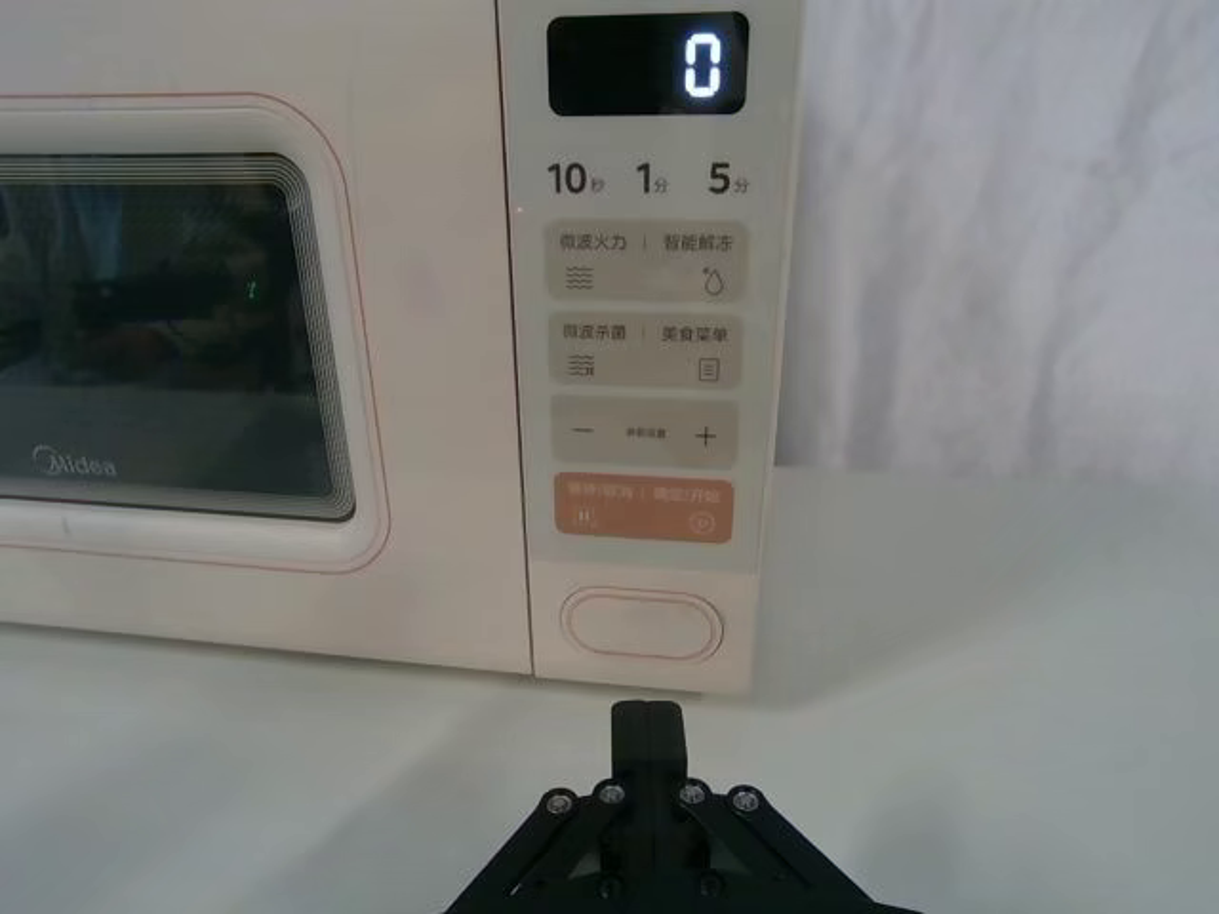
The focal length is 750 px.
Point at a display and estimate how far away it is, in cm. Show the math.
Location: (650, 63)
Edge pixels: (547, 63), (747, 63)
Apparent size = 747 - 547 = 200 px
True size ~ 5.2 cm
Depth = focal length * true size / apparent size = 750 * 5.2 / 200 = 19.5 cm
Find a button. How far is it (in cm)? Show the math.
Location: (640, 627)
Edge pixels: (562, 618), (721, 629)
Apparent size = sqrt((721 - 562)**2 + (629 - 618)**2) = 159 px
True size ~ 5.6 cm
Depth = focal length * true size / apparent size = 750 * 5.6 / 159 = 26.4 cm
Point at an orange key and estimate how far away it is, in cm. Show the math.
Location: (644, 509)
Edge pixels: (555, 502), (732, 512)
Apparent size = sqrt((732 - 555)**2 + (512 - 502)**2) = 177 px
True size ~ 5.8 cm
Depth = focal length * true size / apparent size = 750 * 5.8 / 177 = 24.6 cm
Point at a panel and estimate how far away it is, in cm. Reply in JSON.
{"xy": [644, 341], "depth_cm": 22.4}
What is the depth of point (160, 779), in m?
0.253
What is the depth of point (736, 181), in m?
0.203
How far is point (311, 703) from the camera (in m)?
0.288
